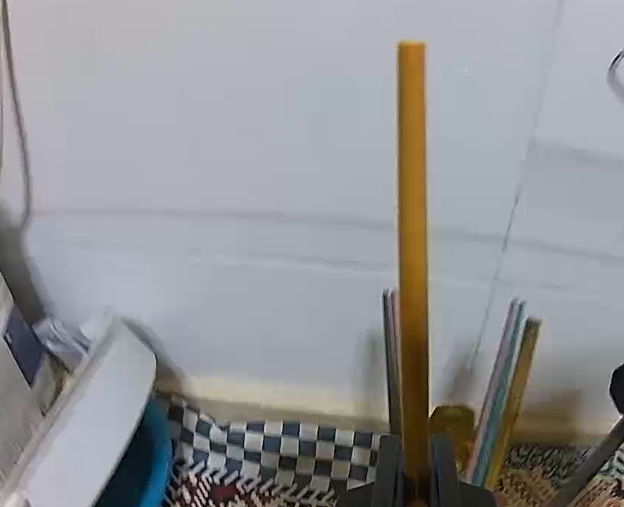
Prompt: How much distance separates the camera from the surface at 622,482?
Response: 29.9cm or so.

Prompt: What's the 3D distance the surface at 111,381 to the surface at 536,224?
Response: About 25.8cm, straight-line.

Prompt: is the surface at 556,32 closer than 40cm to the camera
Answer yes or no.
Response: Yes

